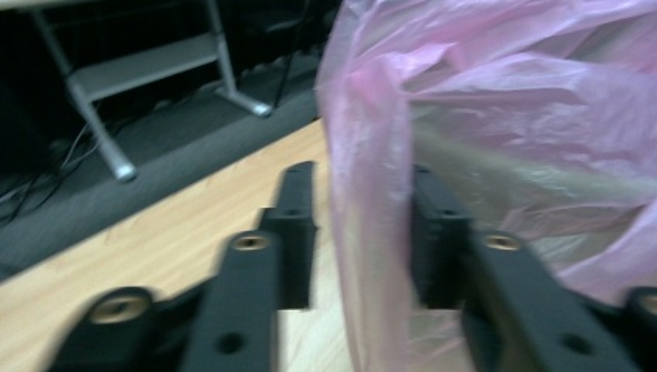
Query: dist point <298, 228> to point <115, 89> in m?
Result: 1.93 m
Query: dist point <70, 86> to point <482, 295> in m?
Result: 1.89 m
Query: dist point <50, 296> to point <194, 165> in m?
Result: 1.34 m
Query: Please compare point <50, 296> and point <115, 89> and say which is nearer to the camera.
Result: point <50, 296>
Query: So how far away from us is point <70, 86> in this picture in m?
Result: 1.48 m
Query: From this vantage point, how far off is point <194, 165> in m?
Result: 1.57 m
Query: How do point <298, 228> and point <41, 227> compare, which is closer to the camera?
Result: point <298, 228>
Query: distance camera point <482, 295>
Measure in m.
Result: 0.06 m
